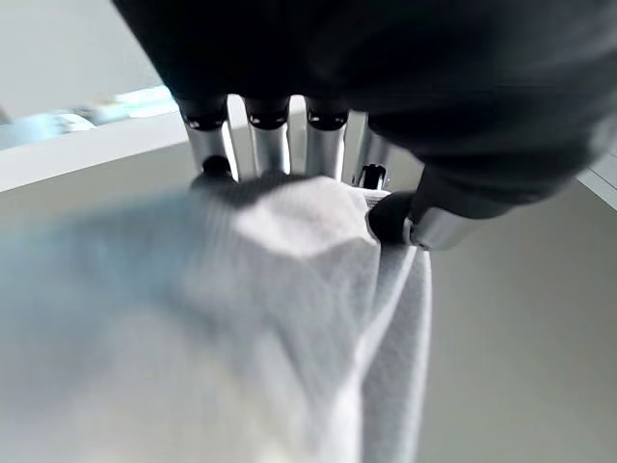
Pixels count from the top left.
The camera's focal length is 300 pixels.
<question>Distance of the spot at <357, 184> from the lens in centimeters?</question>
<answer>12.6cm, roughly.</answer>
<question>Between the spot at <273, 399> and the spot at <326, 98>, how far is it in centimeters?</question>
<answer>7.5cm or so.</answer>
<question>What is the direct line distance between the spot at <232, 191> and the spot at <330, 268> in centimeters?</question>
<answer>Around 4.1cm, point to point.</answer>
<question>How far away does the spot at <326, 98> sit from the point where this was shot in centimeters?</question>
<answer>7.7cm from the camera.</answer>
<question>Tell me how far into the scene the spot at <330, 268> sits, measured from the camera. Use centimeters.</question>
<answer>Maybe 8.7cm.</answer>
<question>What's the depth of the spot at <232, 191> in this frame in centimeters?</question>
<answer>9.9cm.</answer>
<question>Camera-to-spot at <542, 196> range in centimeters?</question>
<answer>Estimated at 5.7cm.</answer>
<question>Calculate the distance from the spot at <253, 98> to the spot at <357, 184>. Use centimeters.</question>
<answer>Approximately 6.0cm.</answer>
